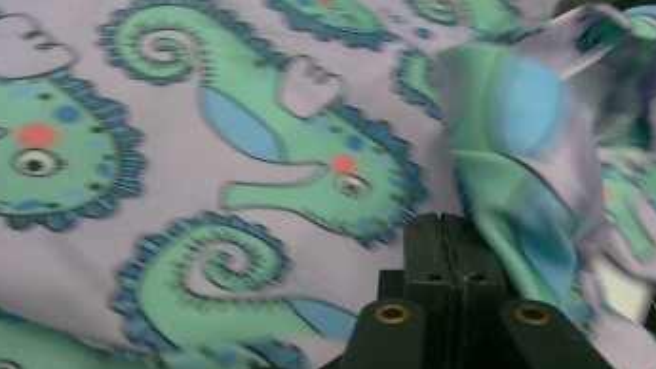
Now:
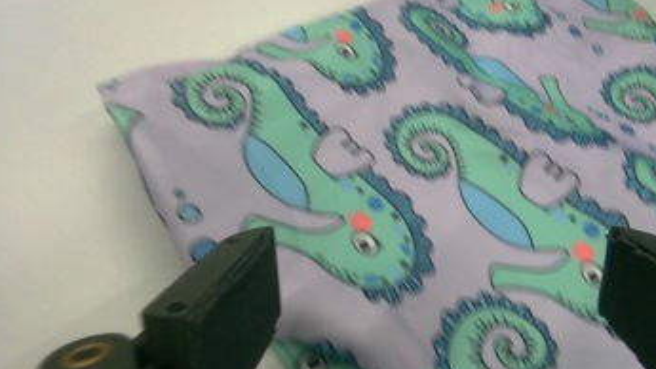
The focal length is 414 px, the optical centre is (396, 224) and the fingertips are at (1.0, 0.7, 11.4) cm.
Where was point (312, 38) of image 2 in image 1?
out of view
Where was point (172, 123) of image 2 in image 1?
out of view
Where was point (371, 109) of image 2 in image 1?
out of view
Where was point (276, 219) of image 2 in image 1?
out of view
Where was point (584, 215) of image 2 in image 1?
[348, 126]
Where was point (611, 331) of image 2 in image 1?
[364, 241]
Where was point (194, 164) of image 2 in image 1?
out of view
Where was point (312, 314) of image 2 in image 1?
out of view
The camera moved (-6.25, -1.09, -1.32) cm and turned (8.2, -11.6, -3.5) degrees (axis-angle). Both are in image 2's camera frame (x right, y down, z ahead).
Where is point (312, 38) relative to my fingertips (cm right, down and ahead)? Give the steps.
In image 1: out of view, so can't triangulate
Depth by eye ≈ 19.7 cm
Right of the camera = (x − centre x) × depth / focal length = (312 − 396) × 19.7 / 414 = -4.0 cm
Down from the camera = (y − centre y) × depth / focal length = (38 − 224) × 19.7 / 414 = -8.9 cm
Offset = (right, down, depth) − fingertips = (-4.0, -8.9, 19.7) − (1.0, 0.7, 11.4) = (-5.0, -9.6, 8.3) cm
Would closing now pinch that exact spot? no
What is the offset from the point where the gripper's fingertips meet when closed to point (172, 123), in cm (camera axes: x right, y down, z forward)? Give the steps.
In image 1: out of view, so can't triangulate
Depth by eye ≈ 14.8 cm
Right of the camera = (x − centre x) × depth / focal length = (172 − 396) × 14.8 / 414 = -8.0 cm
Down from the camera = (y − centre y) × depth / focal length = (123 − 224) × 14.8 / 414 = -3.6 cm
Offset = (right, down, depth) − fingertips = (-8.0, -3.6, 14.8) − (1.0, 0.7, 11.4) = (-9.0, -4.3, 3.4) cm
Would closing now pinch that exact spot? no
